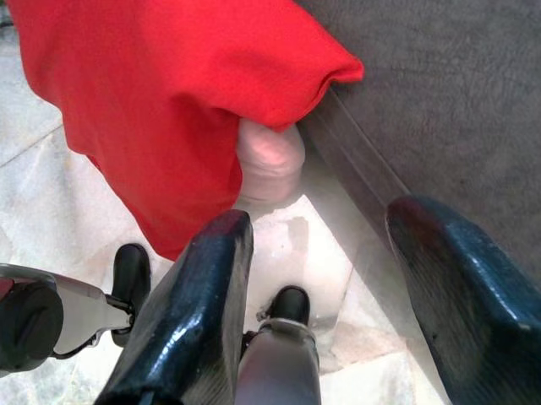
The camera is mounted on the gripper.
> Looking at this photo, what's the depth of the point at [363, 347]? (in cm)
Its depth is about 61.2 cm.
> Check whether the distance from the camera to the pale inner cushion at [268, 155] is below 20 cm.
no
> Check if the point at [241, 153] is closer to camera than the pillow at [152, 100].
no
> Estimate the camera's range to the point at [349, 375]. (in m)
0.611 m.
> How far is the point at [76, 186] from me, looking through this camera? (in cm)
About 69.1 cm.
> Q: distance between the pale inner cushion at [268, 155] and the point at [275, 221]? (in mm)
Around 319 mm.
